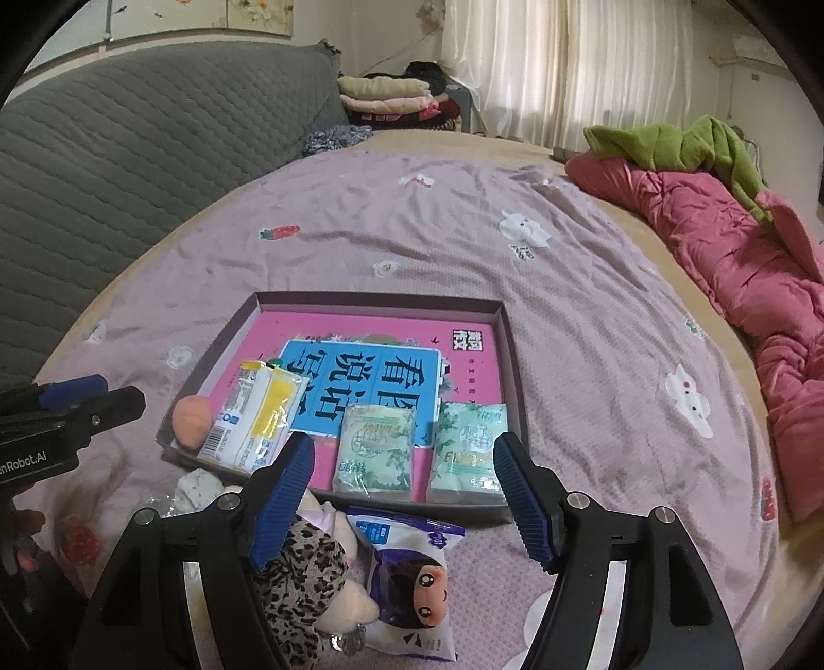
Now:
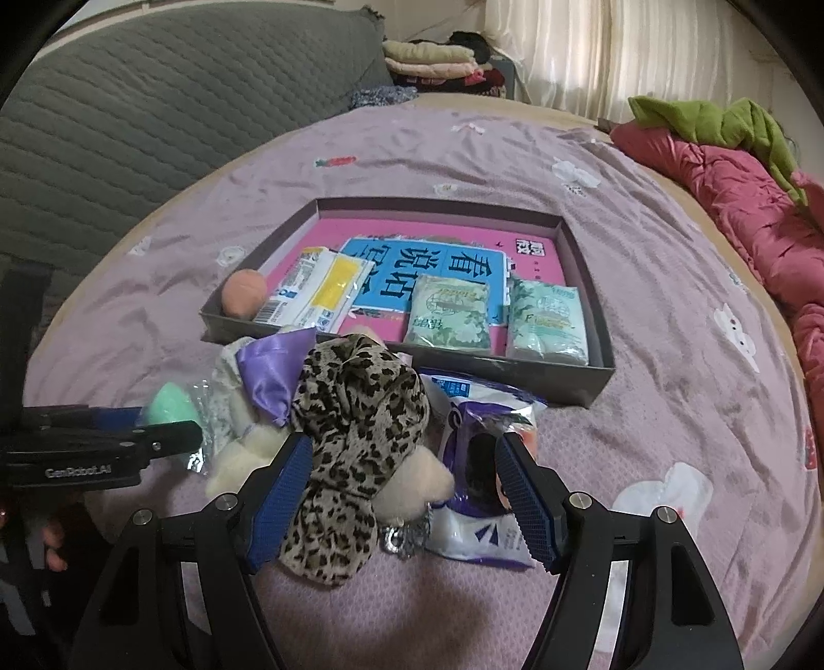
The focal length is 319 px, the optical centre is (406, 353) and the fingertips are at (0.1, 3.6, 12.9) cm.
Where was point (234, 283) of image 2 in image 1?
[180, 414]
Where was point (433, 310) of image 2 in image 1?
[357, 451]
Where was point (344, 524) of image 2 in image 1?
[297, 637]
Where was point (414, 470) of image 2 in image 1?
[344, 604]
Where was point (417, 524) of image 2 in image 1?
[354, 636]
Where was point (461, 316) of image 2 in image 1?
[383, 458]
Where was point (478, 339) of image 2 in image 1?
[397, 482]
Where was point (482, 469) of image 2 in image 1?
[402, 597]
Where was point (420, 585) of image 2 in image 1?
out of view
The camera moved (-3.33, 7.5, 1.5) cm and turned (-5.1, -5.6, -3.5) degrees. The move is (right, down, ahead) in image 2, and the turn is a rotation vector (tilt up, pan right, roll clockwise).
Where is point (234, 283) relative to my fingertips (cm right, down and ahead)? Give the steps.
Match in image 1: (180, 414)
Lens distortion: too large to triangulate
Depth ≈ 22.6 cm
Right of the camera ≈ -13.9 cm
Down from the camera ≈ -5.7 cm
From the fingertips = (right, down, depth) − fingertips = (-13.9, -5.7, 22.6) − (0.1, 3.6, 12.9) = (-14.0, -9.3, 9.7) cm
Would the fingertips close on that exact spot? no
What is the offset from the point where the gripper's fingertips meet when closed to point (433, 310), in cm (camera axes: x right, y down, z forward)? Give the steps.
Match in image 1: (357, 451)
Lens distortion: small
Corrected for the turn = (357, 451) rotated by (5.1, 5.6, 3.5) degrees = (384, 418)
Shift in y = 418 − 310 = 108 px
Pixels from centre = 418 − 353 = 65 px
Depth = (focal length × move down − pixels from centre × move ahead) / shift = (319 × 7.5 − 65 × 1.5) / 108 = (2392.5 − 97.5) / 108 = 2295 / 108 = 21.2 cm
Right of the camera = (x − centre x) × depth / focal length = (433 − 406) × 21.2 / 319 = 1.8 cm
Down from the camera = (y − centre y) × depth / focal length = (310 − 353) × 21.2 / 319 = -2.9 cm
From the fingertips = (right, down, depth) − fingertips = (1.8, -2.9, 21.2) − (0.1, 3.6, 12.9) = (1.7, -6.5, 8.3) cm
Would the fingertips close on that exact spot? no
